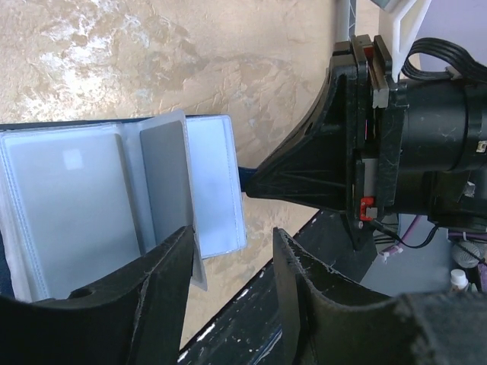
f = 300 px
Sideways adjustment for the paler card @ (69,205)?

It comes to 8.5 centimetres to the left.

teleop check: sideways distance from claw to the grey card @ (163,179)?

Probably 3.7 centimetres to the left.

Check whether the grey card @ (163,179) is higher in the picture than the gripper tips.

Yes.

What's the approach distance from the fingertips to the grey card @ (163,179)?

Roughly 2.8 centimetres.

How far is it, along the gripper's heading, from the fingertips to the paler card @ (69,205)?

I'd say 1.5 centimetres.

